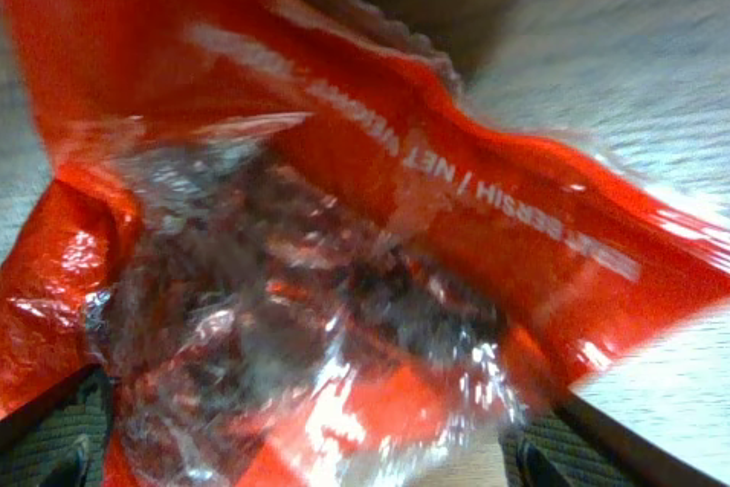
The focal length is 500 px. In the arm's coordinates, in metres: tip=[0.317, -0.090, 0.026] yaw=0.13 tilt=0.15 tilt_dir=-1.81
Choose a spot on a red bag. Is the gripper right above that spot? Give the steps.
Red bag: at (171, 49)
Spot straight below the gripper: (302, 388)
Offset right in the image ≈ -0.023 m
Offset up in the image ≈ 0.058 m
Image right, in the arm's axes = (cos(yaw), sin(yaw)) = (cos(0.13), sin(0.13)) = (0.992, 0.130)
Image up, in the arm's axes = (-sin(yaw), cos(yaw)) = (-0.130, 0.992)
Move = offset right × image right + offset up × image up = -0.023 × (0.992, 0.130) + 0.058 × (-0.130, 0.992) = (-0.030, 0.055) m
New position = tip + move = (0.317, -0.090) + (-0.030, 0.055) = (0.287, -0.035) m
Length of the move = √((-0.030)² + 0.055²) = 0.063 m
Lined up (within 0.02 m)? 0.063 ≥ 0.02, so no
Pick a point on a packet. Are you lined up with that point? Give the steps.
Packet: at (344, 270)
Spot straight below the gripper: (302, 388)
Offset right in the image ≈ 0.007 m
Offset up in the image ≈ 0.027 m
Image right, in the arm's axes = (cos(yaw), sin(yaw)) = (cos(0.13), sin(0.13)) = (0.992, 0.130)
Image up, in the arm's axes = (-sin(yaw), cos(yaw)) = (-0.130, 0.992)
Move = offset right × image right + offset up × image up = 0.007 × (0.992, 0.130) + 0.027 × (-0.130, 0.992) = (0.003, 0.028) m
New position = tip + move = (0.317, -0.090) + (0.003, 0.028) = (0.320, -0.062) m
Length of the move = √(0.003² + 0.028²) = 0.028 m
Lined up (within 0.02 m)? 0.028 ≥ 0.02, so no
